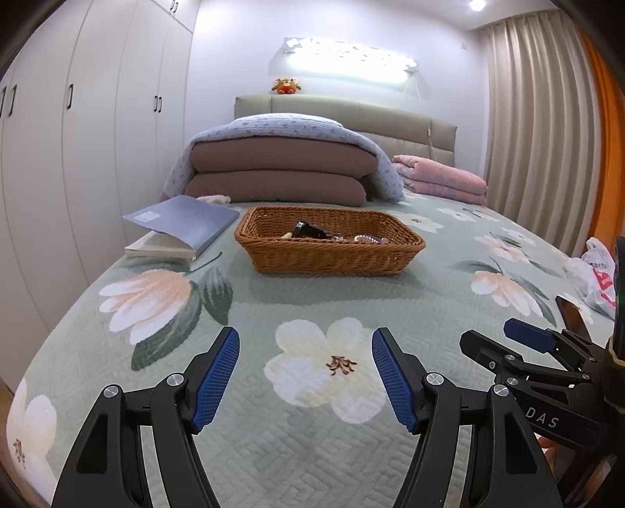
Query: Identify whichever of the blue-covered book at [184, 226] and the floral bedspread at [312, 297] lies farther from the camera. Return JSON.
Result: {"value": "blue-covered book"}
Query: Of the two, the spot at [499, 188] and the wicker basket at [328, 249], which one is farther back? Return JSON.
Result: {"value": "spot at [499, 188]"}
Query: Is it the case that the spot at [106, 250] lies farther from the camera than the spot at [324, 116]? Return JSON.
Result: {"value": false}
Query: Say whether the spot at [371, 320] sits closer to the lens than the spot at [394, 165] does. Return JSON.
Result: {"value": true}
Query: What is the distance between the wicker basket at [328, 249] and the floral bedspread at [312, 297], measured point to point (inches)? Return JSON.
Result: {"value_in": 2.5}
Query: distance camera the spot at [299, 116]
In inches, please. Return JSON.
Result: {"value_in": 47.3}
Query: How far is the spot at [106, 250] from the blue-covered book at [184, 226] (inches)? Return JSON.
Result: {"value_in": 38.6}
